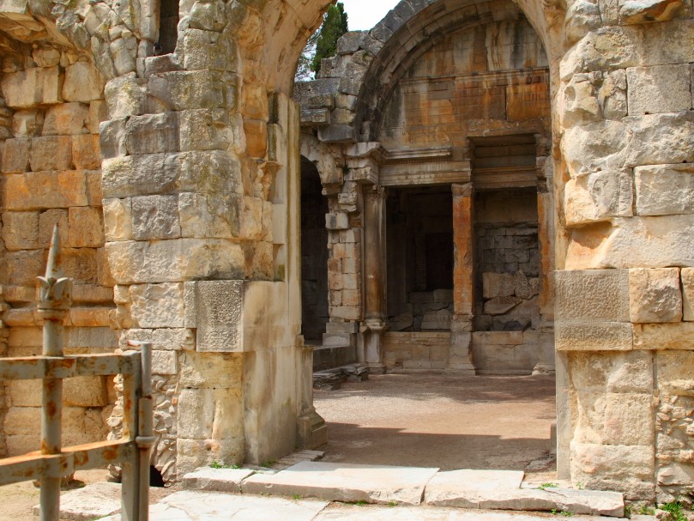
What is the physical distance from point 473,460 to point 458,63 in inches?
385

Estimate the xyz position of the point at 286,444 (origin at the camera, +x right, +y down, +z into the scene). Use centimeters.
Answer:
(-52, 156, 643)

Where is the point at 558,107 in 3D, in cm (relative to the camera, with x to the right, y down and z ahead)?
(145, -105, 515)

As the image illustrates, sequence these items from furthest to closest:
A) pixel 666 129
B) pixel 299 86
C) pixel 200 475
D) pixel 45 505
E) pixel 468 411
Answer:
pixel 299 86, pixel 468 411, pixel 200 475, pixel 666 129, pixel 45 505

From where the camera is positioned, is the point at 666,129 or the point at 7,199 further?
the point at 7,199

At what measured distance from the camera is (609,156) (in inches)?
187

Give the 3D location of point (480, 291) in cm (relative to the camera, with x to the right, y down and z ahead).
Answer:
(309, 71, 1739)

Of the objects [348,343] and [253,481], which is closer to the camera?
[253,481]

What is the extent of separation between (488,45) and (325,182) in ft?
13.2

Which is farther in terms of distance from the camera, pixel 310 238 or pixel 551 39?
pixel 310 238

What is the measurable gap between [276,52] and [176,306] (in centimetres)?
236

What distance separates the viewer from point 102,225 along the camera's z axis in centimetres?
726

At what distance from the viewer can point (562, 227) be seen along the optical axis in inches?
211

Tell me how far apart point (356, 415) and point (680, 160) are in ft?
18.6

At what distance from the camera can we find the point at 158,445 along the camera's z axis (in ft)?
19.4

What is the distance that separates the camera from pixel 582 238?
16.4 ft

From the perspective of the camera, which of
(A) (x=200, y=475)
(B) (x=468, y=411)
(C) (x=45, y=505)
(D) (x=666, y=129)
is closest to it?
(C) (x=45, y=505)

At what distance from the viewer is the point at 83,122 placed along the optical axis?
7404 millimetres

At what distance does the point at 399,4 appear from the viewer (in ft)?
45.5

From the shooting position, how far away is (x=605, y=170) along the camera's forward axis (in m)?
4.75

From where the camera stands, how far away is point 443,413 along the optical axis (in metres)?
9.41

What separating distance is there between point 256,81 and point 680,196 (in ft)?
11.1

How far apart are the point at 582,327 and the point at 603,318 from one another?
0.14 meters
